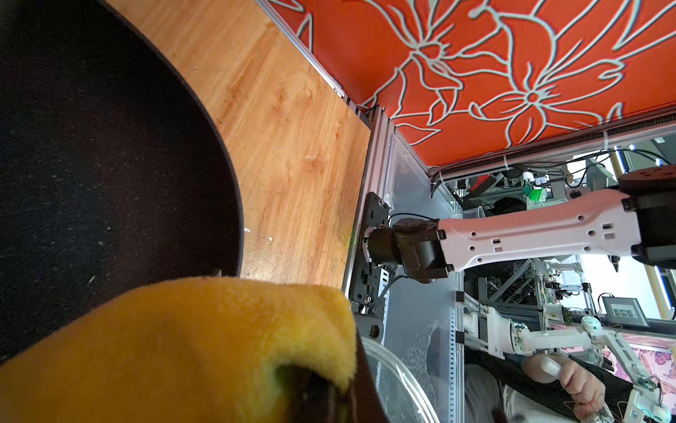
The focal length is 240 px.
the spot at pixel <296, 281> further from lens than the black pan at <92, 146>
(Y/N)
Y
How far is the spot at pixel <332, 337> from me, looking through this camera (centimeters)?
6.8 centimeters
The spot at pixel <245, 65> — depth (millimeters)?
318 millimeters
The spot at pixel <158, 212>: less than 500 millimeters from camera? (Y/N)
Y
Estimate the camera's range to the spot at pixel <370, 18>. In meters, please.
0.414 meters
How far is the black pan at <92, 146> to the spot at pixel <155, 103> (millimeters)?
60 millimeters
